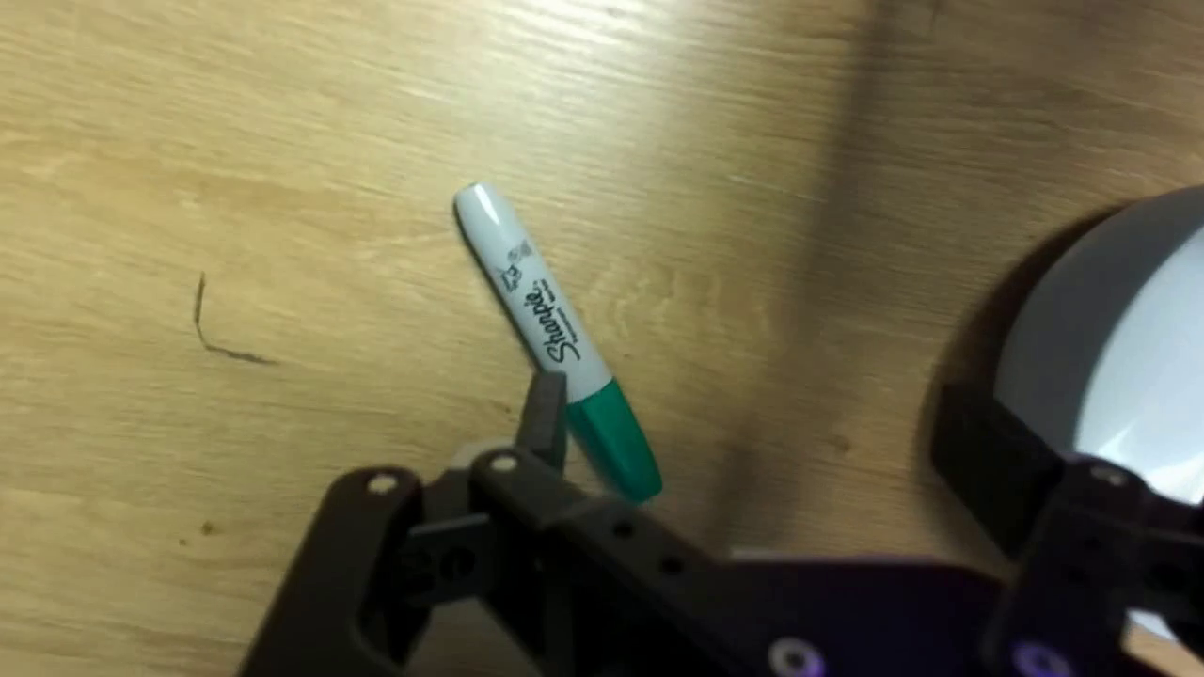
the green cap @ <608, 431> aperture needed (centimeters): 2.3
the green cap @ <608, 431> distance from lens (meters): 0.268
